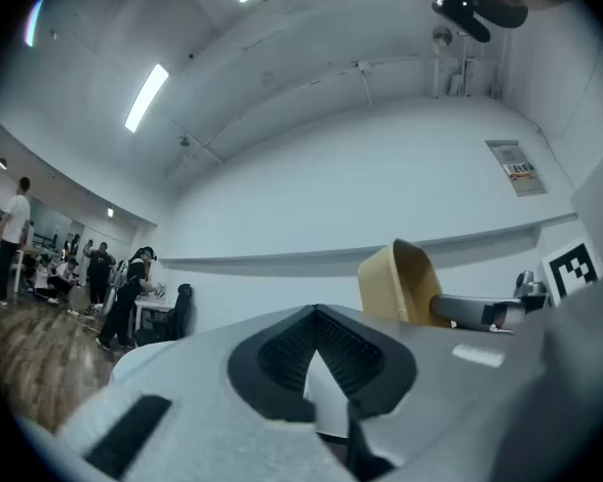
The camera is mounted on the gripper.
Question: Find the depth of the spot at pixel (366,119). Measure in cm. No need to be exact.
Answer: 122 cm.

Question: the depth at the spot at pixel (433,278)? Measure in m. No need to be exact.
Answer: 0.16 m.

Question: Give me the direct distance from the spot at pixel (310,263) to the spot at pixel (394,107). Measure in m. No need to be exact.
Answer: 1.80 m.

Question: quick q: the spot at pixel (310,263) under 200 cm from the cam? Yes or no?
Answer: Yes.

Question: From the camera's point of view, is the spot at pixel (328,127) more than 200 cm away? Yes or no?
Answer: No.

